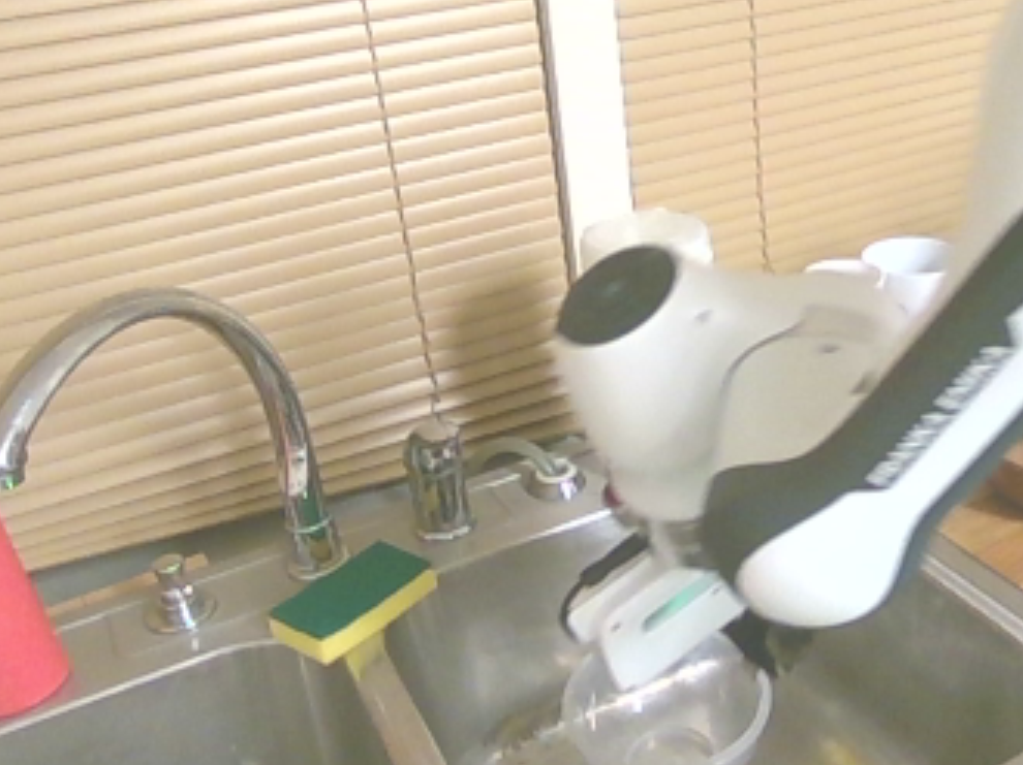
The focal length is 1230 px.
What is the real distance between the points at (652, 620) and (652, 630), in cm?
0.5
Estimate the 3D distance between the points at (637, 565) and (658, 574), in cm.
1.4
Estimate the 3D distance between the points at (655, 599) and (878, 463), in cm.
24.8
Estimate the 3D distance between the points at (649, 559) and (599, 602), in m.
0.037
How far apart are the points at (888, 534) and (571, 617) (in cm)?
24.1
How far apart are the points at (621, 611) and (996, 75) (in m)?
0.369
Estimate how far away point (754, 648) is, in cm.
78.0
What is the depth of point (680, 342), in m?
0.579
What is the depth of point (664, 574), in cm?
68.8
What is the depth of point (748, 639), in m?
0.771
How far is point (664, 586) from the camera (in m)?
0.691
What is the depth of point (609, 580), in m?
0.686
